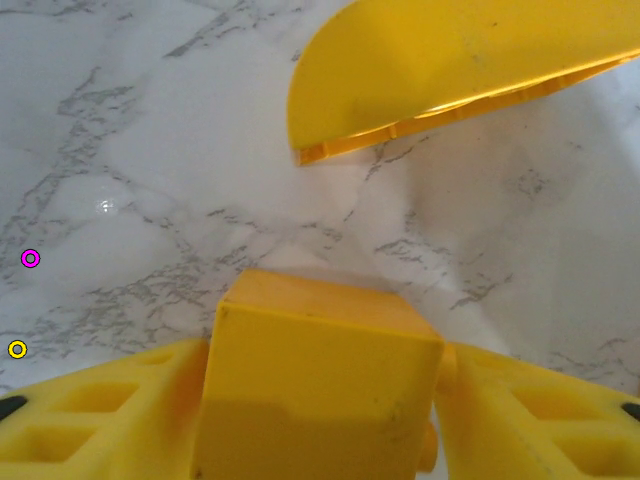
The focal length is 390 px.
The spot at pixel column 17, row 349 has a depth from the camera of 0.093 meters.
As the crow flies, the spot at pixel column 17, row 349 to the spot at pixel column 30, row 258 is 0.022 meters.
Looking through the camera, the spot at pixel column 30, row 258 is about 0.091 meters away.
